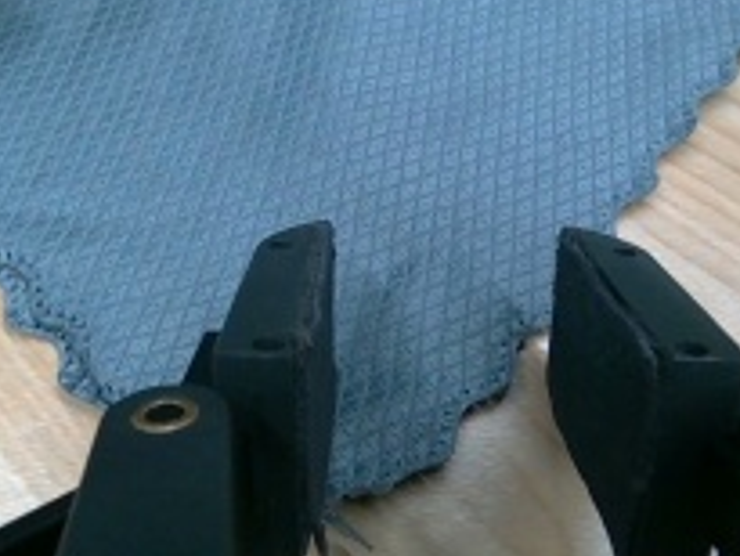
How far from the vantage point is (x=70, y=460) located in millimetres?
106

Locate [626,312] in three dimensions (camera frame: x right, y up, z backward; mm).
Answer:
(25, -3, -76)

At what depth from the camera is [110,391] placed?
0.357 feet

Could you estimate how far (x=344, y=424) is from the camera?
108 mm

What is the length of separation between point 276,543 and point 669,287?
0.046 m

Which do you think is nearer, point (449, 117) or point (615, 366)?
point (615, 366)

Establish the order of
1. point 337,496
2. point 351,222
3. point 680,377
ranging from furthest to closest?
point 351,222 → point 337,496 → point 680,377

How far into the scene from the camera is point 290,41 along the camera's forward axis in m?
0.141

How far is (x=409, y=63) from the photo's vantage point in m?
0.139

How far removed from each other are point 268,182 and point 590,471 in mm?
70

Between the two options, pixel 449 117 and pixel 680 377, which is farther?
pixel 449 117

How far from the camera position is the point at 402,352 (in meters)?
0.113

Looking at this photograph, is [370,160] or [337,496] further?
[370,160]

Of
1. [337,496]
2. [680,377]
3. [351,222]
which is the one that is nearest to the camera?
[680,377]

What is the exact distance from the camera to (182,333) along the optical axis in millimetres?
105

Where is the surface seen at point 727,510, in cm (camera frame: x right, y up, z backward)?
(3.2, -2.1, -6.9)

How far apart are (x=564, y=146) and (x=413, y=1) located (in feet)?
0.137

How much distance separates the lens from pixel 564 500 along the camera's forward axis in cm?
10.3

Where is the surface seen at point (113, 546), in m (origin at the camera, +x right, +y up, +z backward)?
(-0.017, -0.018, -0.053)

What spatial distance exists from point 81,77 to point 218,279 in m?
0.052

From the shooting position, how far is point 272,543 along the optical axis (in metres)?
0.071

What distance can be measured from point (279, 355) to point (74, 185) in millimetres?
74
